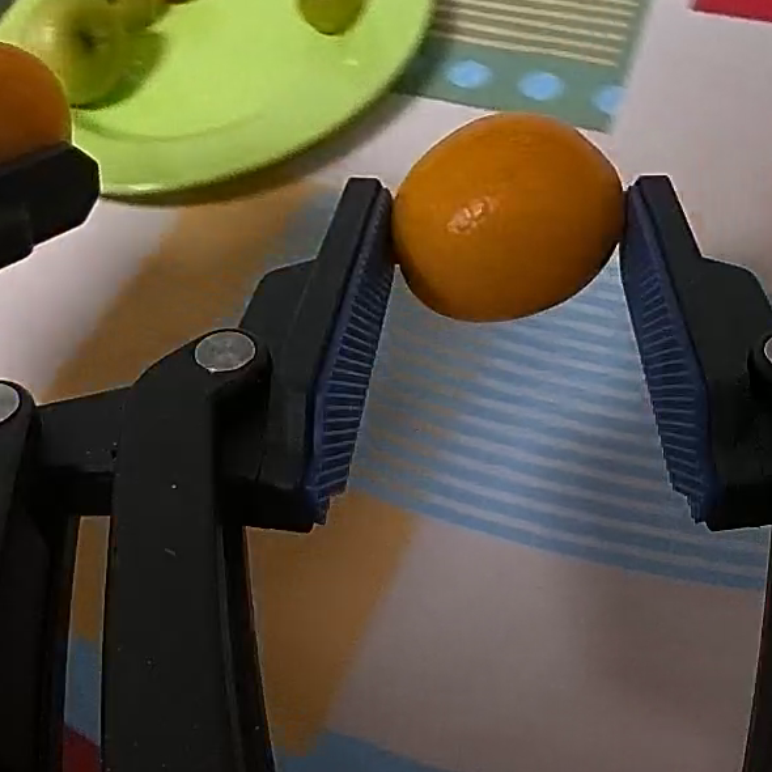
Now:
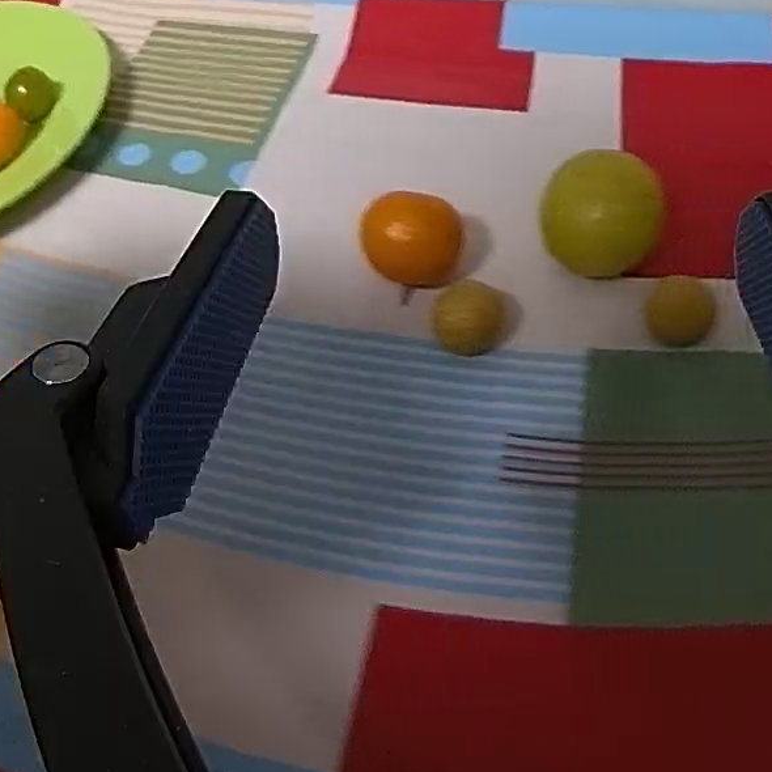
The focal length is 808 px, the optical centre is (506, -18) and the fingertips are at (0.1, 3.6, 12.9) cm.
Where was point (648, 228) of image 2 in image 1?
out of view
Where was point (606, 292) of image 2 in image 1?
out of view
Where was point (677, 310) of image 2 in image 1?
out of view
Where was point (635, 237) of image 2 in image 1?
out of view
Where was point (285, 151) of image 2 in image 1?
[654, 76]
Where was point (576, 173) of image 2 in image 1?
out of view
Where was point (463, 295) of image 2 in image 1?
out of view
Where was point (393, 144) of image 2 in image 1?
out of view
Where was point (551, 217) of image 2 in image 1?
out of view
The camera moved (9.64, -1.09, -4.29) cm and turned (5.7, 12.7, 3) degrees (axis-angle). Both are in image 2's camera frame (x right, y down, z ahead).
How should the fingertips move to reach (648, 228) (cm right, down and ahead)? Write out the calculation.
Match in image 1: out of view, so can't triangulate
Depth by eye ~ 29.0 cm
Right of the camera ~ 5.3 cm
Down from the camera ~ 9.2 cm
Offset = (right, down, depth) - fingertips = (5.3, 9.2, 29.0) - (0.1, 3.6, 12.9) = (5.2, 5.6, 16.1) cm
Would closing now pinch that exact spot? no
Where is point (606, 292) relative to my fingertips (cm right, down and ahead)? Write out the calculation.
Match in image 1: out of view, so can't triangulate
Depth by eye ~ 30.0 cm
Right of the camera ~ 3.9 cm
Down from the camera ~ 12.2 cm
Offset = (right, down, depth) - fingertips = (3.9, 12.2, 30.0) - (0.1, 3.6, 12.9) = (3.8, 8.6, 17.1) cm
Would closing now pinch that exact spot? no
